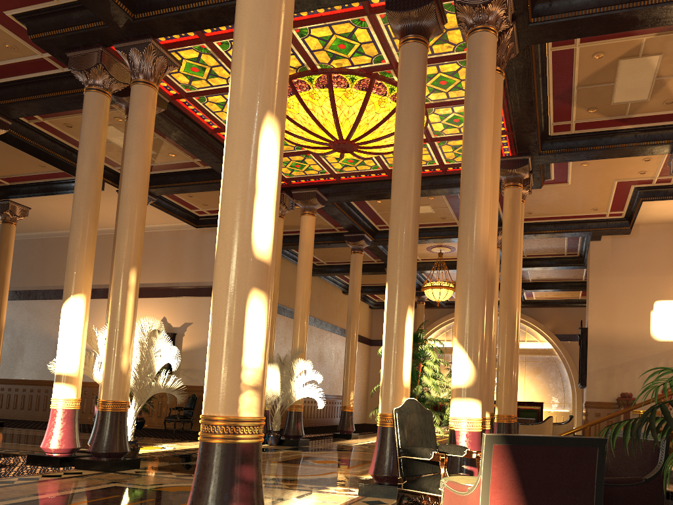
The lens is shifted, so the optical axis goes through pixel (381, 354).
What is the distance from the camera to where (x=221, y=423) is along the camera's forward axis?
3152 mm

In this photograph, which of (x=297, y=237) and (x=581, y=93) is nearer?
(x=581, y=93)

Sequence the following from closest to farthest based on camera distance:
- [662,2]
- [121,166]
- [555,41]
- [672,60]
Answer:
[662,2] < [555,41] < [672,60] < [121,166]

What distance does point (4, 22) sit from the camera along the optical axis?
8.13 meters

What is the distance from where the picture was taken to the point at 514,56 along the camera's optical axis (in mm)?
7929

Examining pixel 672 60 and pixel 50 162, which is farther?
pixel 50 162

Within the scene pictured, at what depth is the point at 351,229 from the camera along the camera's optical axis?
53.1ft

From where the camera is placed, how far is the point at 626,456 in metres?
3.90

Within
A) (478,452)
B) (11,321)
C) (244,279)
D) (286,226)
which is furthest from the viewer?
(11,321)

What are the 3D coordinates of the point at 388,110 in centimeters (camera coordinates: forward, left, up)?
(945, -5, 404)

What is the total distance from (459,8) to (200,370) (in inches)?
507

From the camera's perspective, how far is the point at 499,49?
732 cm

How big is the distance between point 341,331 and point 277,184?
2234 cm

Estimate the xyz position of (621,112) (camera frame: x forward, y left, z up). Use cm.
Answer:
(985, -408, 417)

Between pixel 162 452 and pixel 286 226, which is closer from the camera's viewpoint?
pixel 162 452

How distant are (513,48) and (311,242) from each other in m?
6.82

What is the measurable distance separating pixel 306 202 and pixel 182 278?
6.18 meters

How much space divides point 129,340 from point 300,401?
561cm

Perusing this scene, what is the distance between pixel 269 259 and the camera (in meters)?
3.35

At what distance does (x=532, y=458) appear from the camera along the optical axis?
2.69m

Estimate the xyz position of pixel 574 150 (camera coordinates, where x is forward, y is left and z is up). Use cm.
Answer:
(1077, -358, 385)

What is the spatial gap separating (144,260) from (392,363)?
14.1 m

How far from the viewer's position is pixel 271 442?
12575 mm
